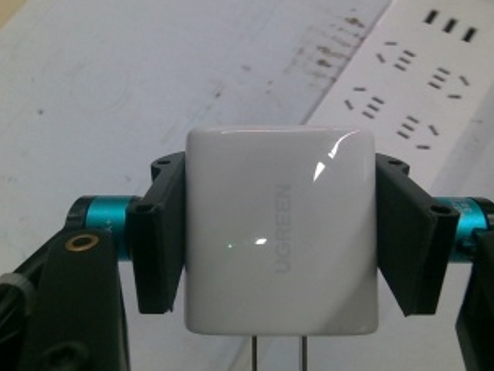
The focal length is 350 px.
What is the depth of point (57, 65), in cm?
30.1
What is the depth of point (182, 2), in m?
0.306
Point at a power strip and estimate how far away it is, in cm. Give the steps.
Location: (415, 82)
Edge pixels: (365, 41), (475, 108)
Span in the image = sqrt((475 - 365)^2 + (108 - 41)^2) = 129 px
Real span: about 8.4 cm
Distance from the camera = focal length * real span / span in the image = 350 * 8.4 / 129 = 22.8 cm
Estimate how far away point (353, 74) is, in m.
0.240
